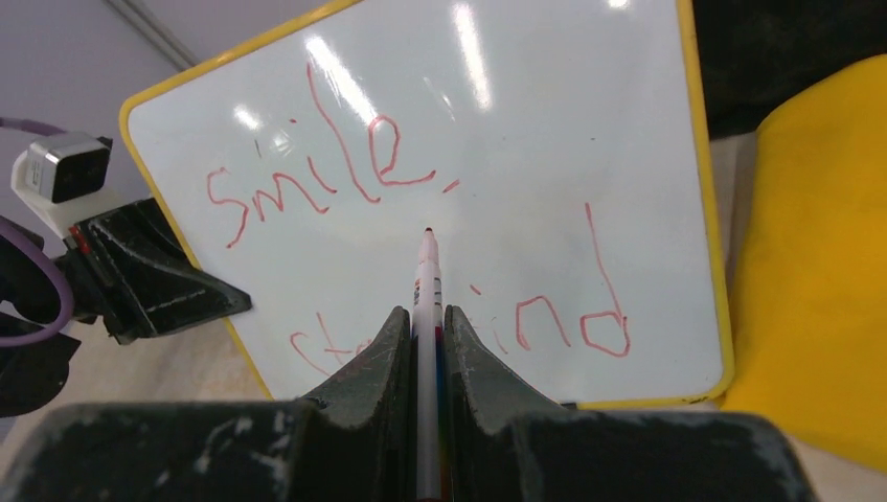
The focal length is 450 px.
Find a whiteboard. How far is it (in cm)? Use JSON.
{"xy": [399, 119], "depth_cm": 25.5}
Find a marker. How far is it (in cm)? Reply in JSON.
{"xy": [426, 295], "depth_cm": 15.3}
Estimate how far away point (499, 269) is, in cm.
27.8
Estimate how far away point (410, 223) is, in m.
0.28
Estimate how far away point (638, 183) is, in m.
0.23
